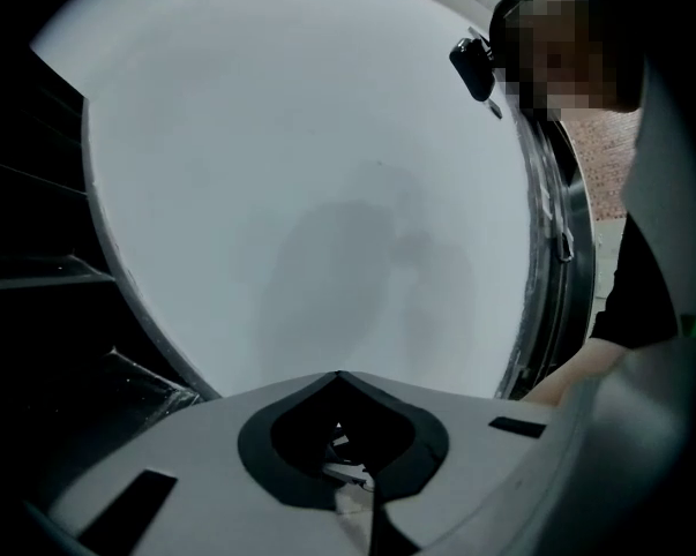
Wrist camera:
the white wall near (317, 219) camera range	31.3 centimeters
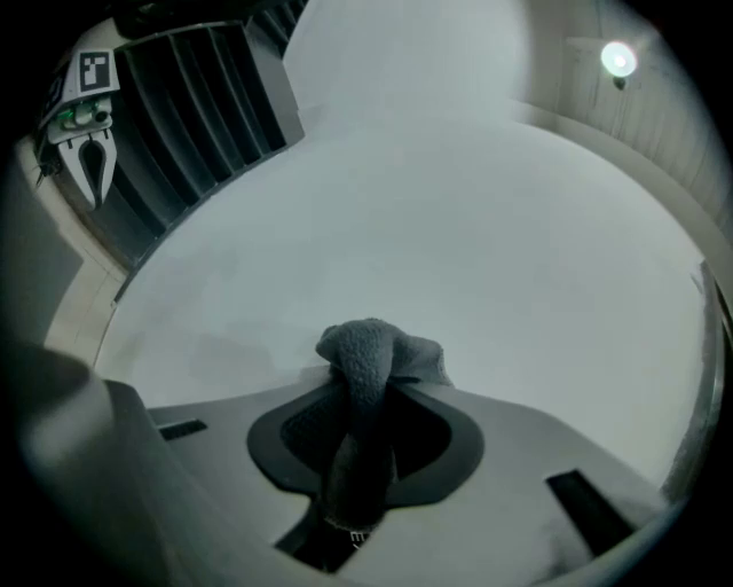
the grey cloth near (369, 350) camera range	9.2 centimeters
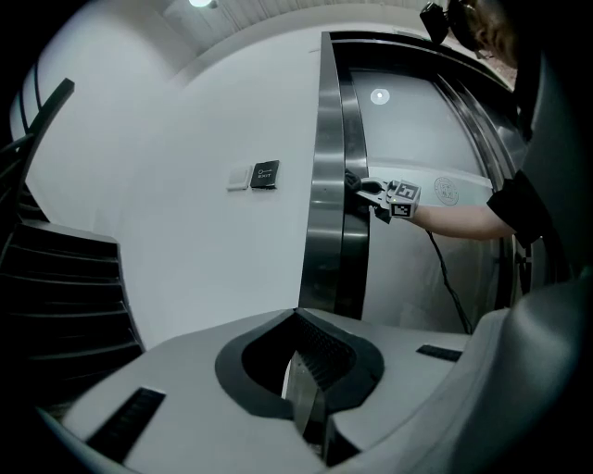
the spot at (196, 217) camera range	47.3 centimeters
